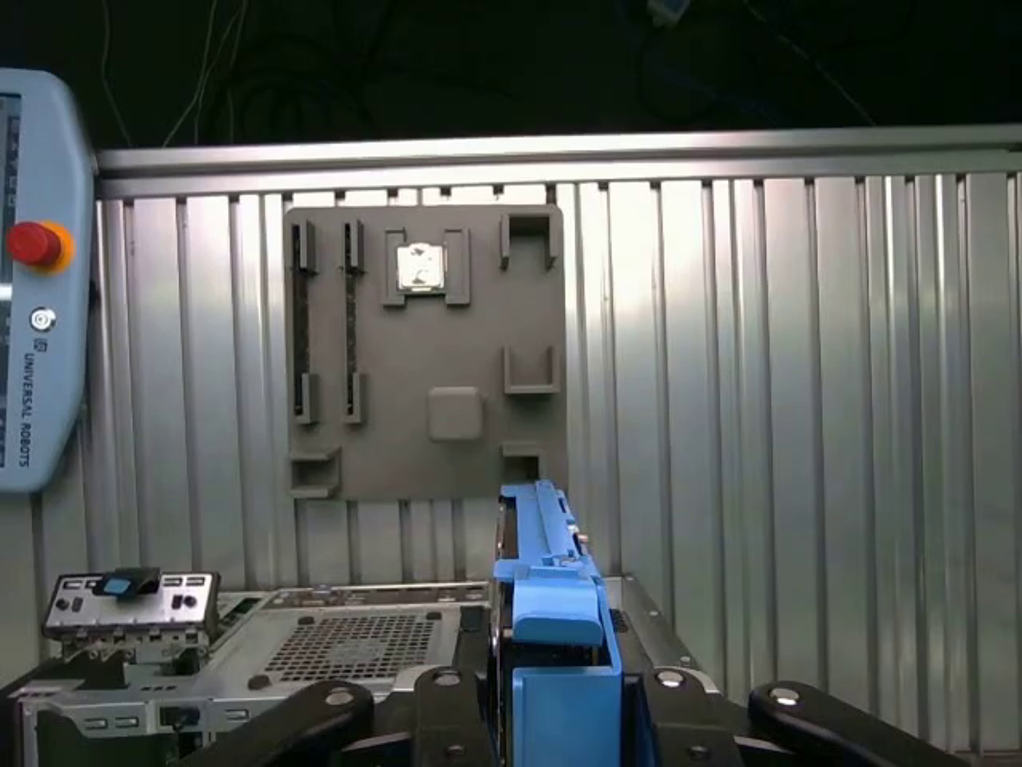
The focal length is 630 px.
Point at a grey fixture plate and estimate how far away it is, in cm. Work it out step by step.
Position in the image: (423, 360)
Edge pixels: (424, 206), (429, 500)
Size in pixels = √((429 − 424)² + (500 − 206)²) = 294 px
Real size ≈ 21.9 cm
Depth = focal length × real size ÷ size in pixels = 630 × 21.9 ÷ 294 = 46.9 cm
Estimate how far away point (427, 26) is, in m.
1.306
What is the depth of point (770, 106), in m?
1.324
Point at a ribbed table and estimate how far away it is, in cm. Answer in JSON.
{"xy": [799, 401], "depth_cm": 48.6}
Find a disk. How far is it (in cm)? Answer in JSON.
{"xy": [551, 600], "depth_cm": 13.2}
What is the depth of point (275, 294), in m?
0.477
